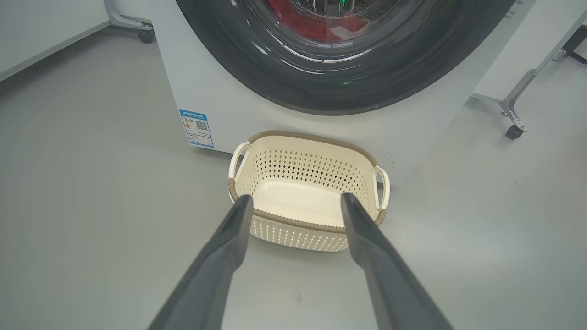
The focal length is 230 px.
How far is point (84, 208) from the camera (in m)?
0.458
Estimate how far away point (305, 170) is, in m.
0.553
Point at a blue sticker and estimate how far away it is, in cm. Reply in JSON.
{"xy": [194, 119], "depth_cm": 51.5}
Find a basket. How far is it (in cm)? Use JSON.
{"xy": [298, 170], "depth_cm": 55.2}
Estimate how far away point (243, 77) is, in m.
0.386
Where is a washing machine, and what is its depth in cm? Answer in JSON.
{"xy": [357, 71], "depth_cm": 36.0}
